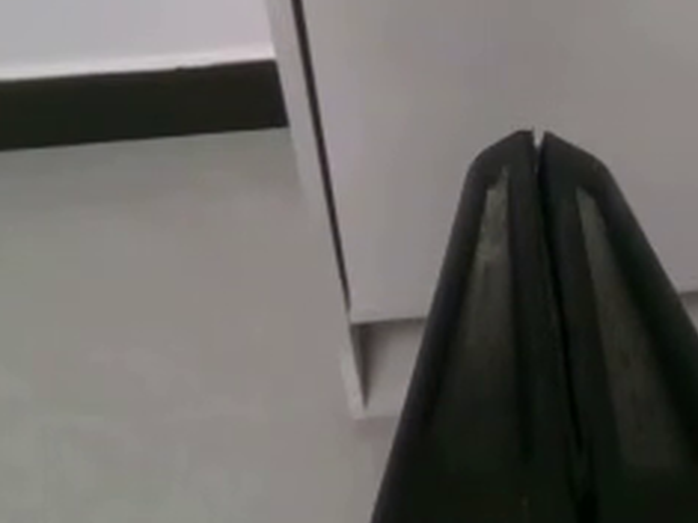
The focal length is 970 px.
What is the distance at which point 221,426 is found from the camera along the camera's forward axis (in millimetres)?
604

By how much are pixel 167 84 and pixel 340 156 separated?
32.8 cm

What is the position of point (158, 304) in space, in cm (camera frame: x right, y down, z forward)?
(-12.2, 2.7, 64.6)

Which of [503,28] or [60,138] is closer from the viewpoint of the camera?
[503,28]

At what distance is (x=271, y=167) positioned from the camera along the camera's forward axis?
69.5 centimetres

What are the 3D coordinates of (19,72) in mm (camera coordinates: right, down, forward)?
(-216, -126, 660)

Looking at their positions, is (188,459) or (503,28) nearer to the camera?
(503,28)

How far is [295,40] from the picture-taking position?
0.323m

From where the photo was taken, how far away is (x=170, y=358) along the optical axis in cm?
62.8

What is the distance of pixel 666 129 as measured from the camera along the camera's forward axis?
37.7 cm

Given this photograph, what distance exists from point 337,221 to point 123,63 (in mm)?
308

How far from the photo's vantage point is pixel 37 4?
616 millimetres

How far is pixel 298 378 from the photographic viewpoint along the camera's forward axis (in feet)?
2.022

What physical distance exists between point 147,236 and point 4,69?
0.142 metres

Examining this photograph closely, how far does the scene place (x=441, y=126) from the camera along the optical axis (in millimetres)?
367

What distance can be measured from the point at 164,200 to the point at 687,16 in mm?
437

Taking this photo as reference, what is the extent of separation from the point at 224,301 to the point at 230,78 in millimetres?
152

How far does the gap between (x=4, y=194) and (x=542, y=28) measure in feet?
1.566

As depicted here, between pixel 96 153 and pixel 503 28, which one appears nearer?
pixel 503 28

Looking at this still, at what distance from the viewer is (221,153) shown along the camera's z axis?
2.306 ft

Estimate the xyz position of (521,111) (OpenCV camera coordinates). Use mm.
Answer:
(65, -57, 361)
